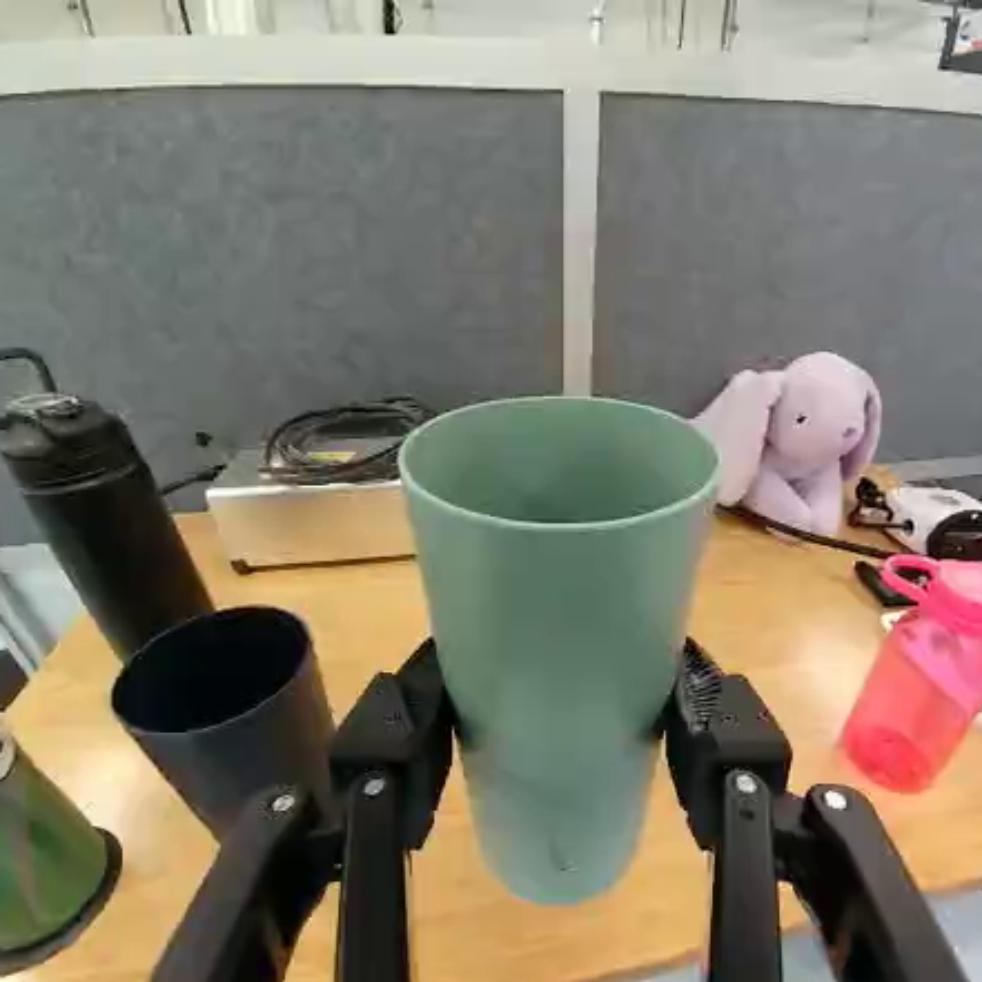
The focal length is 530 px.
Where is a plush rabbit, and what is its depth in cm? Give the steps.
Position in the image: (802, 444)
Opposite edges: (760, 514), (807, 354)
Apparent span = sqrt((807 - 760)^2 + (514 - 354)^2) = 167 px
True span ≈ 19.0 cm
Distance = focal length * true span / apparent span = 530 * 19.0 / 167 = 60.3 cm
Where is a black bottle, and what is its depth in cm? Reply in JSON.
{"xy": [110, 515], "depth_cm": 34.2}
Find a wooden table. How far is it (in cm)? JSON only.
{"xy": [838, 836], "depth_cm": 11.0}
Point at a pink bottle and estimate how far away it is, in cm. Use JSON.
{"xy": [934, 671], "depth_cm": 33.3}
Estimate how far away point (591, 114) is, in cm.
58.9
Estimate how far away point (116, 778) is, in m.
0.39
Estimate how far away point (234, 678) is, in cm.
30.5
